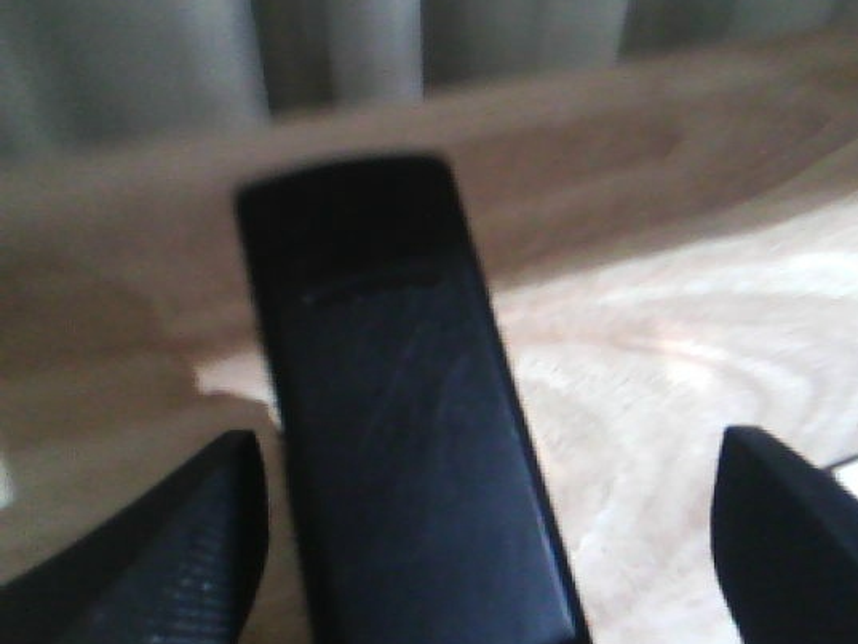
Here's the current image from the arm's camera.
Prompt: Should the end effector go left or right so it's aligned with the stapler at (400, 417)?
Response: Easy: left.

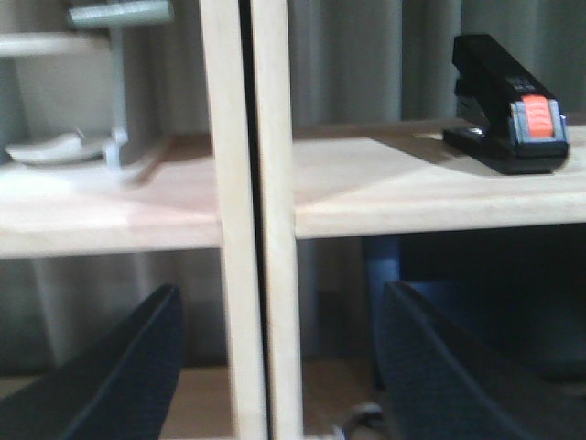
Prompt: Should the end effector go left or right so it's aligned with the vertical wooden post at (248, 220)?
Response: Easy: left.

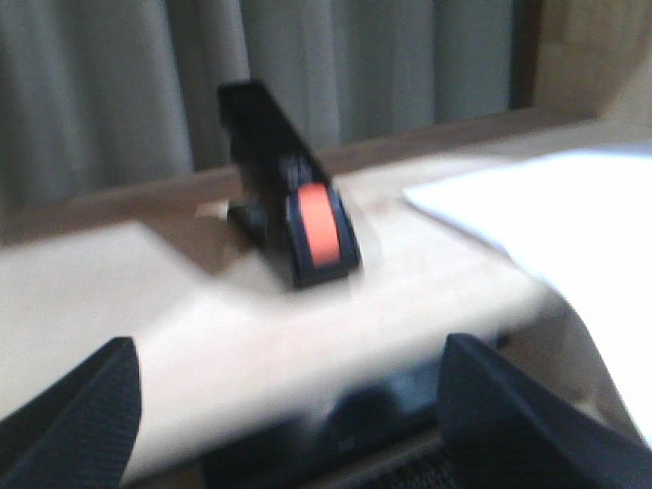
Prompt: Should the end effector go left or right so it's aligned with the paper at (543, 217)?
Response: Easy: right.

